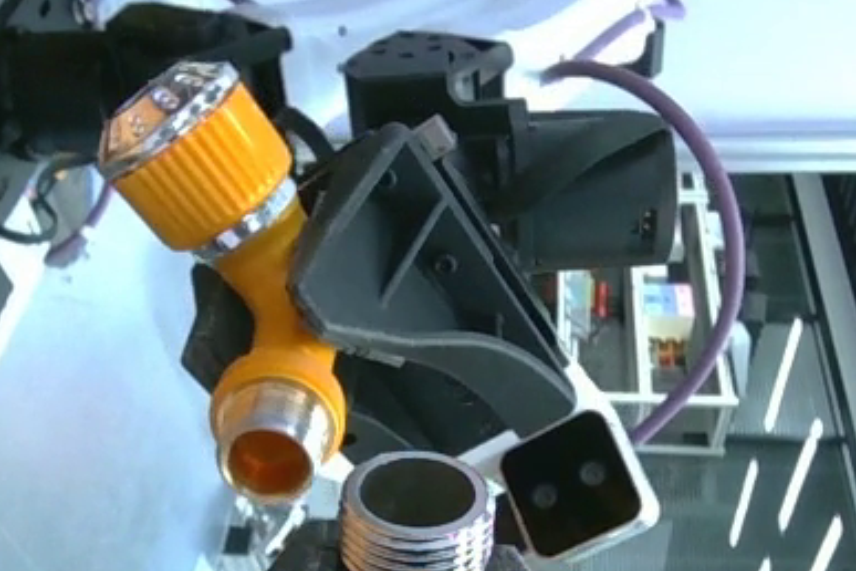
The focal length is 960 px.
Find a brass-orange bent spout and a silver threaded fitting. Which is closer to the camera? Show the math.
Brass-orange bent spout: pixel (195, 153), depth ~ 20.0 cm
Silver threaded fitting: pixel (416, 496), depth ~ 12.9 cm
Depths: 12.9 < 20.0
Closer to the camera: silver threaded fitting
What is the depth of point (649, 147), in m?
0.344
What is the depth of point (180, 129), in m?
0.199
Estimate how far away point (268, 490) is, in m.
0.183
